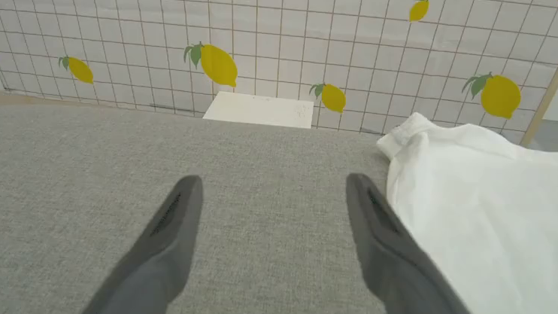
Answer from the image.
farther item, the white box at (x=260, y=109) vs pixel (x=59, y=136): The white box at (x=260, y=109).
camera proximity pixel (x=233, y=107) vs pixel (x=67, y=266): Pixel (x=67, y=266).
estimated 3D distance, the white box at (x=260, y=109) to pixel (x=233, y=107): 6cm.
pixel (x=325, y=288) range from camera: 18cm.
